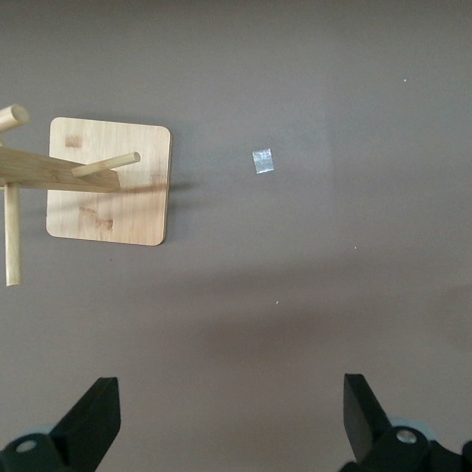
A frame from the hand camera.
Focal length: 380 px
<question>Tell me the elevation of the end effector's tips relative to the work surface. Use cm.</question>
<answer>37.0</answer>
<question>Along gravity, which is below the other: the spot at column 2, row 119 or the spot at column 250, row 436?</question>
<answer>spot at column 250, row 436</answer>
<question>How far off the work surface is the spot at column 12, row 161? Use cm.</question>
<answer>23.8</answer>
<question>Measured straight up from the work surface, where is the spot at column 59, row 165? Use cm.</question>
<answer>16.5</answer>
